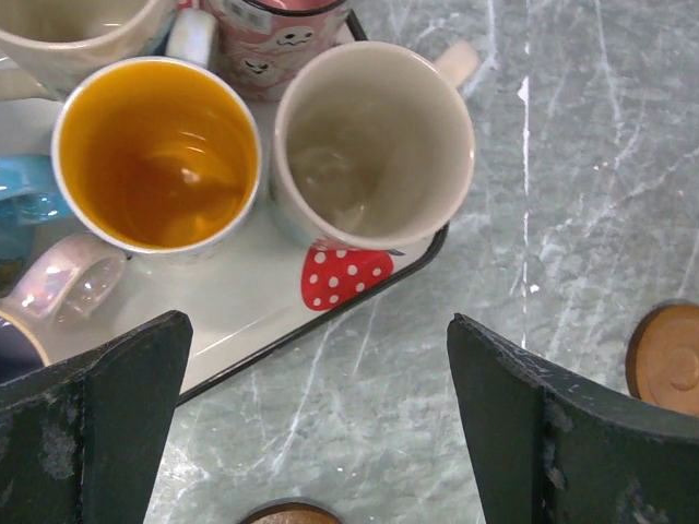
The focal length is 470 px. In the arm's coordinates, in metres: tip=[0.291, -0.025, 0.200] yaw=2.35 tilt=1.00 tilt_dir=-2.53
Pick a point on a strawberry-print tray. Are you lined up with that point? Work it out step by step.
Strawberry-print tray: pixel (257, 294)
Spot straight below the gripper: (261, 314)
Offset right in the picture ≈ -0.003 m
Offset up in the picture ≈ 0.014 m
Picture right, in the arm's axes = (cos(yaw), sin(yaw)) = (cos(2.35), sin(2.35)) = (-0.703, 0.711)
Picture up, in the arm's axes = (-sin(yaw), cos(yaw)) = (-0.711, -0.703)
Move = offset right · picture right + offset up · picture up = -0.003 · (-0.703, 0.711) + 0.014 · (-0.711, -0.703) = (-0.008, -0.012) m
Target = tip + move = (0.291, -0.025) + (-0.008, -0.012) = (0.283, -0.037) m
Length of the move = √((-0.008)² + (-0.012)²) = 0.014 m
Lined up (within 0.02 m)? 0.014 < 0.02, so yes
